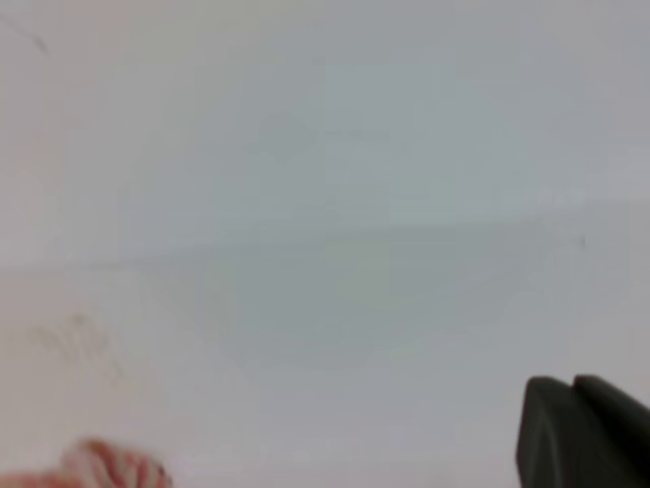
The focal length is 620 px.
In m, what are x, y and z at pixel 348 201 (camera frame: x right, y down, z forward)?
(0.035, -0.060, 0.616)

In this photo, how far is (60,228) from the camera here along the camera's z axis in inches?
23.75

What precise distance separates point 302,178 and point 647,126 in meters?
0.34

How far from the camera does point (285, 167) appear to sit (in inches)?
23.39

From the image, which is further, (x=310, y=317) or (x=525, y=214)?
(x=525, y=214)

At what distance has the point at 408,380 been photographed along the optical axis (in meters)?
0.44

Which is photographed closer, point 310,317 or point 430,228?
point 310,317

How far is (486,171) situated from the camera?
24.09 inches

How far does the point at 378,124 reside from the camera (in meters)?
0.58

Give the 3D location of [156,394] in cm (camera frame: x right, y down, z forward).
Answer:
(-10.9, 9.2, 43.1)

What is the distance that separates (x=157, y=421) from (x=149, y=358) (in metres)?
0.07

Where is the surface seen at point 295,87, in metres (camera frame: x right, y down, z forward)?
(-0.017, -0.157, 0.559)

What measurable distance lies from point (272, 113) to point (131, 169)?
0.470 ft

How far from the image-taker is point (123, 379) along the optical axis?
0.45m

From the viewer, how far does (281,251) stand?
23.94 inches

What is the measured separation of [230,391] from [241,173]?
0.784 feet

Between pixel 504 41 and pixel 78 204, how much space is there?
1.378ft

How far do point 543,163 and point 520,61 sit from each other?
10.6 centimetres

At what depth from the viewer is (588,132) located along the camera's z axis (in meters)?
0.60

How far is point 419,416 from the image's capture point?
0.41 meters
